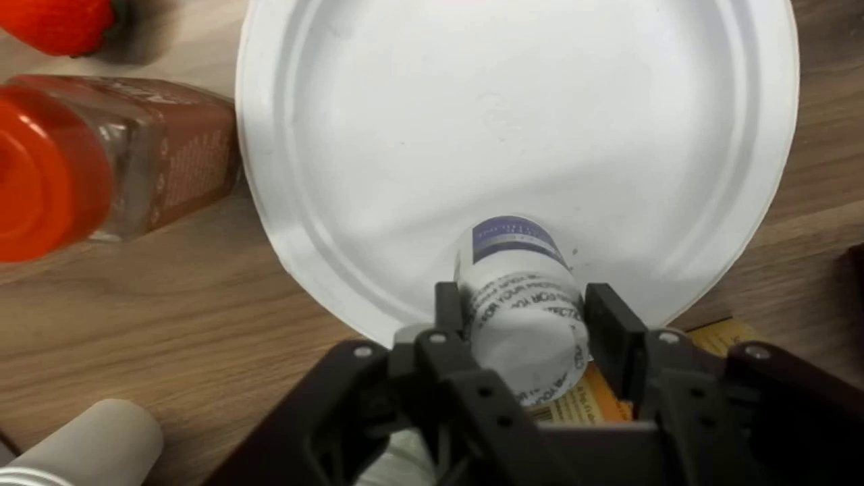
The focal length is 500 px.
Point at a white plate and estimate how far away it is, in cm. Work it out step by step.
Location: (526, 121)
Edge pixels: (246, 172), (781, 172)
Size in pixels = 781 - 246 = 535 px
Actual size ≈ 21.6 cm
Depth = focal length · actual size / size in pixels = 500 · 21.6 / 535 = 20.2 cm
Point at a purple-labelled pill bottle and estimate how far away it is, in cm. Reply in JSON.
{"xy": [522, 307], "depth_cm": 14.8}
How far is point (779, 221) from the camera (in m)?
0.221
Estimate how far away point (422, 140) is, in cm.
21.7
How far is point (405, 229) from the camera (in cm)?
22.9
